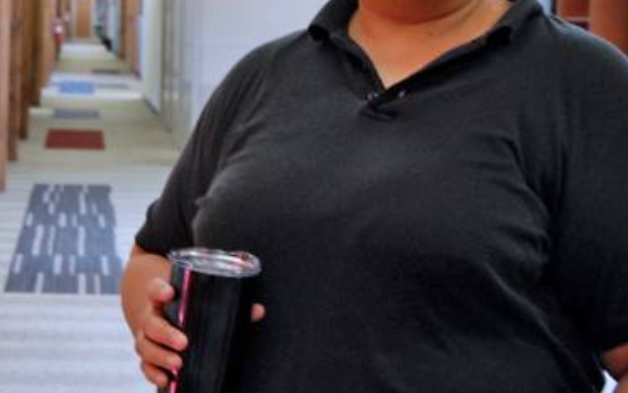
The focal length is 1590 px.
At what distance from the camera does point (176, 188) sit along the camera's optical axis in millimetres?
2080

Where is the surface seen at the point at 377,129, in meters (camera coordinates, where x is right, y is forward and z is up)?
(0.07, 1.77, 0.07)

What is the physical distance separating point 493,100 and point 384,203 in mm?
168

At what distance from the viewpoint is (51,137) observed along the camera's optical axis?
16.6 m

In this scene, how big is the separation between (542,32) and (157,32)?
18.4 metres

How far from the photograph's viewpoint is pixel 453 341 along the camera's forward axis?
171 centimetres

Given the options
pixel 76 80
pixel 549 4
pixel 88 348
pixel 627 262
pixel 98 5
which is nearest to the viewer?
pixel 627 262

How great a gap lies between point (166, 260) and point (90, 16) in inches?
2340

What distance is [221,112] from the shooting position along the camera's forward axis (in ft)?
6.56

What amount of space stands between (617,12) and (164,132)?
6.27 m

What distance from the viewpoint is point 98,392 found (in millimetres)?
5889

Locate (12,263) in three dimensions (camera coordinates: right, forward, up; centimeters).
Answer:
(-164, 863, -37)

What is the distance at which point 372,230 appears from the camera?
5.61ft

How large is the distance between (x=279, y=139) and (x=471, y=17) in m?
0.26

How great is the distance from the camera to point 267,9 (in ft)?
46.7

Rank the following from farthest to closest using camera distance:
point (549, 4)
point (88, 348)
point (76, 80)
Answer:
point (76, 80) → point (549, 4) → point (88, 348)

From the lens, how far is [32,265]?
8.60 metres

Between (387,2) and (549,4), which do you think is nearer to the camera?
(387,2)

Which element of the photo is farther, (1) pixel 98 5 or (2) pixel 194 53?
(1) pixel 98 5

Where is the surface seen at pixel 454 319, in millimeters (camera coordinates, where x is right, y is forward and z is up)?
(150, 1707, -131)

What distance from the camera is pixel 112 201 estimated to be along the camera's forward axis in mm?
11399

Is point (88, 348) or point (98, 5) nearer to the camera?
point (88, 348)

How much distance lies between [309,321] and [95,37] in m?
59.8
